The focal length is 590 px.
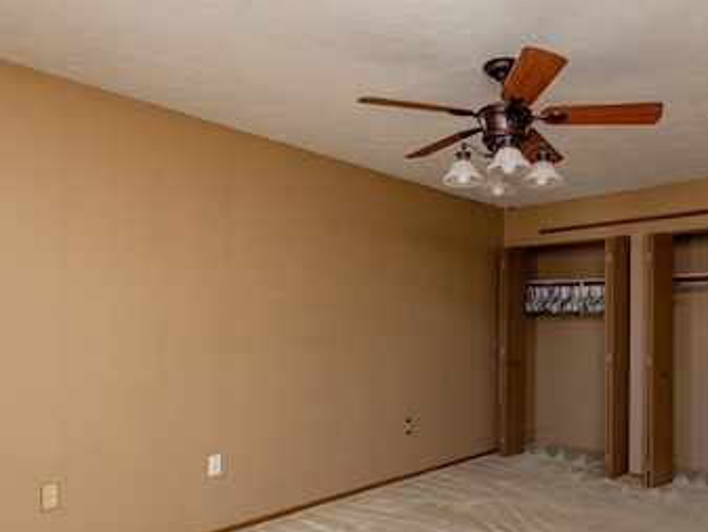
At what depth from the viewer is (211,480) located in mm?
3540

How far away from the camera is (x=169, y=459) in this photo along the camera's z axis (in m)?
3.39

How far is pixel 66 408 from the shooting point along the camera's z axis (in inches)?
121

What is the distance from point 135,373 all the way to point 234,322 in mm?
634

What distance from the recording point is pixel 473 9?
2.20m

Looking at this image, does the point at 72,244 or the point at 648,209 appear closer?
the point at 72,244

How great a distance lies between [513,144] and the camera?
7.76ft

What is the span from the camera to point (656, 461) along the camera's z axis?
415 centimetres

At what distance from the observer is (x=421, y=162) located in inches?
167

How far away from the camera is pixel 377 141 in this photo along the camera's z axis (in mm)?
3849

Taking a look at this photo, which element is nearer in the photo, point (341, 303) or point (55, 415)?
point (55, 415)

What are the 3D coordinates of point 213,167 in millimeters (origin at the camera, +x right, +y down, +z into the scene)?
(-792, -562, 3677)

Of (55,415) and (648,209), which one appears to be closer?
(55,415)

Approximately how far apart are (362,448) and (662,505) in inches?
84.8

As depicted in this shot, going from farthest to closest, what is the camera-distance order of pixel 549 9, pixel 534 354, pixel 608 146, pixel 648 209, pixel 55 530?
pixel 534 354
pixel 648 209
pixel 608 146
pixel 55 530
pixel 549 9

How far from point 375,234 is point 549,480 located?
2359 mm

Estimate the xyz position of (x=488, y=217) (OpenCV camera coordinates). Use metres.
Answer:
(1.29, -0.45, 5.52)

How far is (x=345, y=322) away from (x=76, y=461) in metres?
1.86

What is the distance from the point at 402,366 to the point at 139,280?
2106 mm

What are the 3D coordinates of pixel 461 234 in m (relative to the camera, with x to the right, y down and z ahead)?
(0.98, -0.27, 5.22)

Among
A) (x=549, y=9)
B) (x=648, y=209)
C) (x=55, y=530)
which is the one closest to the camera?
(x=549, y=9)

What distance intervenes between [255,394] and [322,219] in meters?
1.26

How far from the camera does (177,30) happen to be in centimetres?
258
